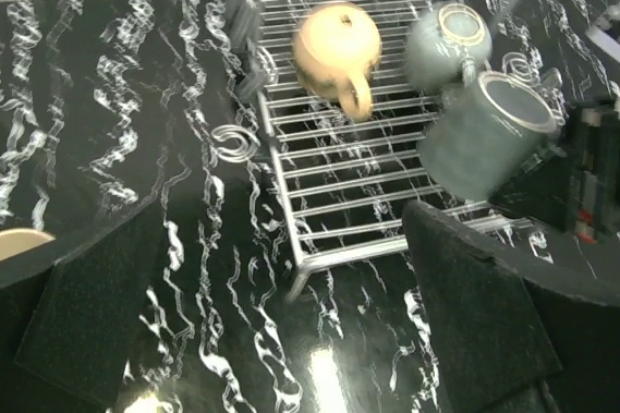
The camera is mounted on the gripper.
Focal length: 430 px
Q: Euclidean distance to the gripper's fingertips: which is smaller, that of the grey-green cup seen at column 498, row 123 or that of the tan mug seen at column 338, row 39? Name the object.
A: The grey-green cup.
Q: The beige cup seen at column 4, row 244 doesn't move. Which way, right or left, does the tan mug need to travel in the image to reach it?
A: Left.
Q: As seen in the frame, should the grey-green cup seen at column 498, row 123 be carried up or down to reach the beige cup seen at column 4, row 244?
A: Down.
